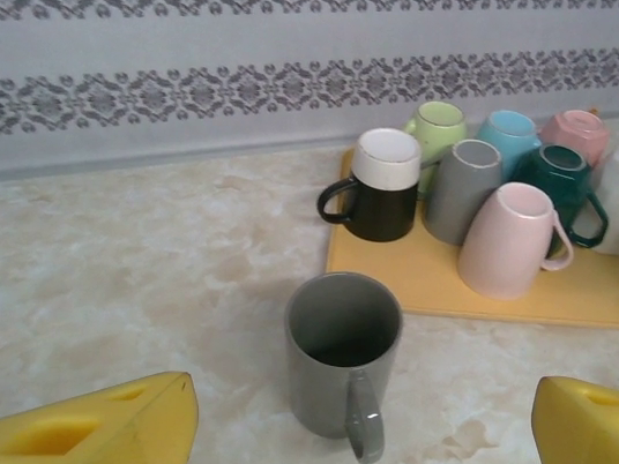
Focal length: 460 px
1. Scanning the photo from top to bottom, which of the teal mug at 560,181 or the grey mug at 341,349 would you reach last?
the grey mug
2. Which side of the teal mug at 560,181 would you tap to send it toward the middle of the picture, left or right?
right
3. If the teal mug at 560,181 were shoved sideways into the grey mug at 341,349, which side of the teal mug at 560,181 would take the hit, right or left, as the camera sees it?
left
